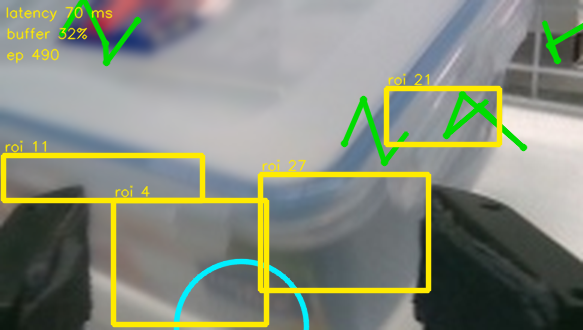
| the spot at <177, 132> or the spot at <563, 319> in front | the spot at <563, 319> |
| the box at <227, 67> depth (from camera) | 6.6 inches |
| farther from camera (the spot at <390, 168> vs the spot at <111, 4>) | the spot at <111, 4> |
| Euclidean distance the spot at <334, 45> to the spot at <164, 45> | 1.9 inches |
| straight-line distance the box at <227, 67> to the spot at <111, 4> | 2.7 inches |
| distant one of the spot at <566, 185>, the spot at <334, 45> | the spot at <566, 185> |
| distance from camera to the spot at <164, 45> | 7.1 inches |
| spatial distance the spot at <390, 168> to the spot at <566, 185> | 3.9 inches |
